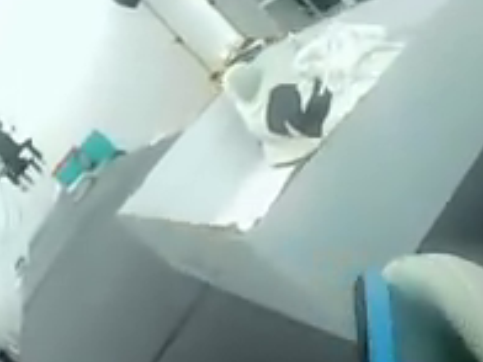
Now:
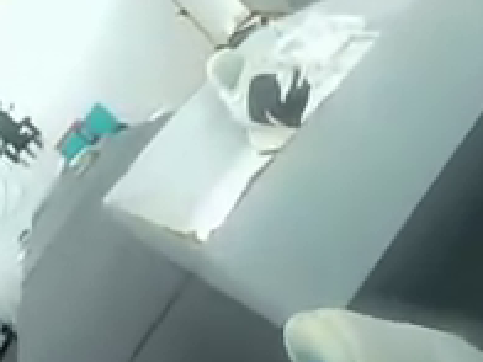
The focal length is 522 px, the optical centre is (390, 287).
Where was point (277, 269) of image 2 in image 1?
[317, 261]
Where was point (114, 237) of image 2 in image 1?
[126, 251]
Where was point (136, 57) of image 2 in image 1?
[132, 85]
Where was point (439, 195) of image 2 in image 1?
[469, 193]
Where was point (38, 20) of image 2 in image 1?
[34, 46]
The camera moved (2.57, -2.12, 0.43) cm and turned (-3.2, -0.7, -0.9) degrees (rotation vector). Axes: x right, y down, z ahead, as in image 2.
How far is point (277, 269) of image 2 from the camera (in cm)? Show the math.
Match in image 1: (317, 261)
Lens distortion: small
Corrected for the turn = (317, 261) rotated by (3.2, 0.7, 0.9) degrees = (324, 231)
Parallax in x = 324 - 277 = 47 px
Pixels from centre = 324 - 390 = -66 px
Depth = (focal length * move right - pixels from centre * move ahead) / parallax = (522 * 2.57 - (-66) * 0.43) / 47 = (1341.54 - (-28.38)) / 47 = 1369.92 / 47 = 29.1 cm
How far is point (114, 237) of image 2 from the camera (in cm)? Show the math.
Match in image 1: (126, 251)
Lens distortion: too large to triangulate
Estimated depth: about 82.4 cm
